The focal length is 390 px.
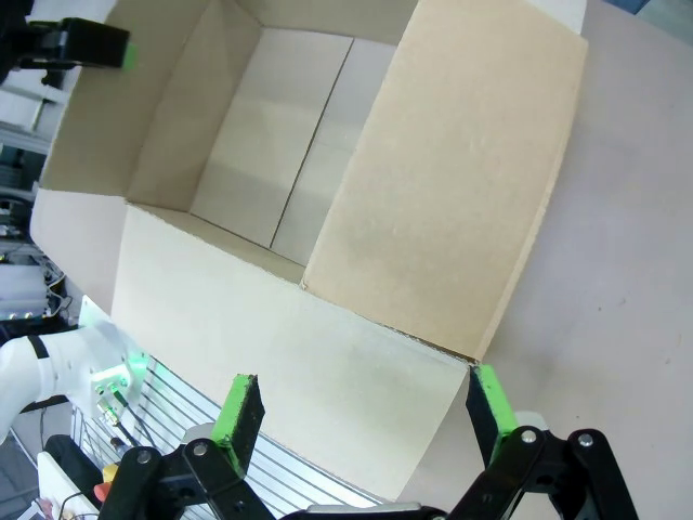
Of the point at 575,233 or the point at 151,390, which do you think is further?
the point at 151,390

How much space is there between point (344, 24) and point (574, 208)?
0.942 ft

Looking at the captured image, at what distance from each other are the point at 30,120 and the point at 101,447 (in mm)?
2670

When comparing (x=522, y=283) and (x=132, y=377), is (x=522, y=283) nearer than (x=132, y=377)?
Yes

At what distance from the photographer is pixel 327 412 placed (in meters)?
0.28

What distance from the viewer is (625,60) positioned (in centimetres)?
28.2

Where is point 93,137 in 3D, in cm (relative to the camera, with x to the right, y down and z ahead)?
(-21.5, -11.2, 27.3)

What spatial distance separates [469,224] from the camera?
0.737ft

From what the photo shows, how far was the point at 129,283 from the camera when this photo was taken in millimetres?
357

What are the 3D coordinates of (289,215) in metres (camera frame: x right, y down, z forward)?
(-0.059, -0.055, 0.394)

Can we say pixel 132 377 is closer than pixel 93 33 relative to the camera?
No

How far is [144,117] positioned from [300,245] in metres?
0.20

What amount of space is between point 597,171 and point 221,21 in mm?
404

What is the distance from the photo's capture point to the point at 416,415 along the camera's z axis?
25.7cm

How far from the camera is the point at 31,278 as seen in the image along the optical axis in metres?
1.75

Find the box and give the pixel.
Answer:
[152,131]

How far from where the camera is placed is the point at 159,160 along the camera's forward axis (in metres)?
0.37

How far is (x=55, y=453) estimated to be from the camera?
0.95 meters
